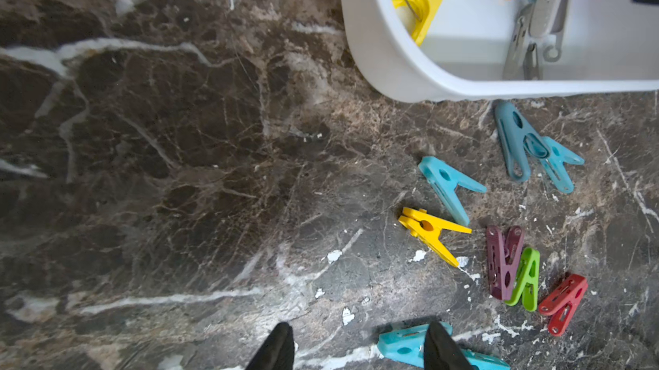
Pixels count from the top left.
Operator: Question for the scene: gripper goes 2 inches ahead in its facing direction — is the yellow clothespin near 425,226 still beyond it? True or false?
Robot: true
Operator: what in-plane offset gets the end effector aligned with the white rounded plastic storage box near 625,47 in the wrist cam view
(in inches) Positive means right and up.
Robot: +8.3, +3.4
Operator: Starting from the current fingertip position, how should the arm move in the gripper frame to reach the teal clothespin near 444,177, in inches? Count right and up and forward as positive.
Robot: +2.4, +0.5, +4.1
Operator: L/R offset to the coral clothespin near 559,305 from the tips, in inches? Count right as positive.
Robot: +7.0
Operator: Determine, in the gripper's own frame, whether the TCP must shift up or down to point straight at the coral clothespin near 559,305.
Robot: down
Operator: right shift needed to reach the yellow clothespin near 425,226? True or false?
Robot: true
